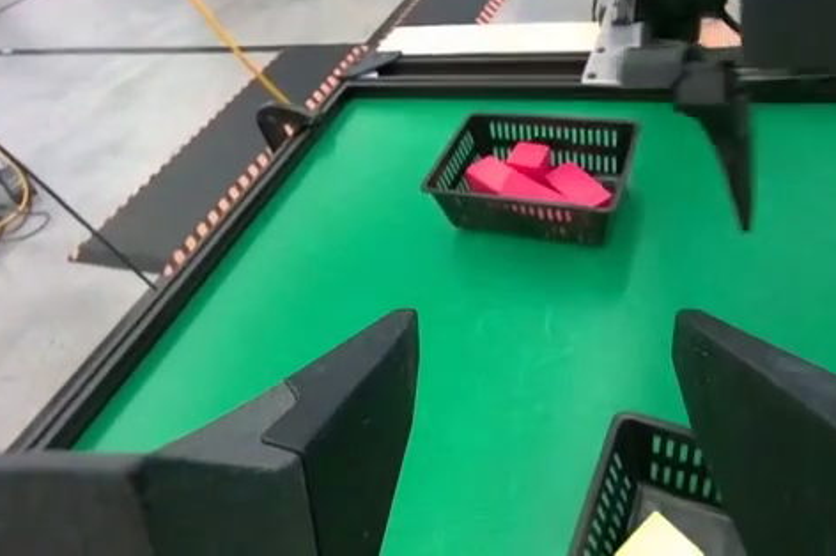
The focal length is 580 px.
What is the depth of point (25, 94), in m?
3.062
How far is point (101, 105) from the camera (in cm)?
281.3
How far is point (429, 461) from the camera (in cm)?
35.0
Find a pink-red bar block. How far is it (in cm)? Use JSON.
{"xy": [530, 156], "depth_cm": 49.2}
